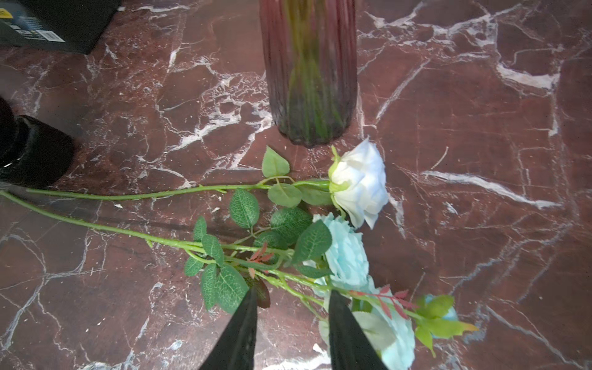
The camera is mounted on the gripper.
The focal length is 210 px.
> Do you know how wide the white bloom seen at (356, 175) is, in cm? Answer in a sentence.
To grasp the white bloom seen at (356, 175), the gripper must open about 5.0 centimeters.
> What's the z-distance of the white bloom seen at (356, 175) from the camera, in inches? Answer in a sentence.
Relative to the camera, the white bloom seen at (356, 175) sits at a depth of 7.3 inches.
